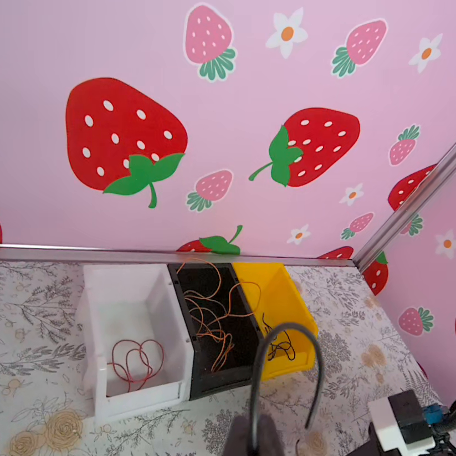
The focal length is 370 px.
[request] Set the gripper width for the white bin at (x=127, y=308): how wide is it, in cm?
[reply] 12.6
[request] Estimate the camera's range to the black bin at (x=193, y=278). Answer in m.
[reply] 0.610
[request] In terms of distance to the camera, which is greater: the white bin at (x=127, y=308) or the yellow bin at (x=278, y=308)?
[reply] yellow bin
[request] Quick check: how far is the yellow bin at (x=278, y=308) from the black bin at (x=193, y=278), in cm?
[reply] 18.9
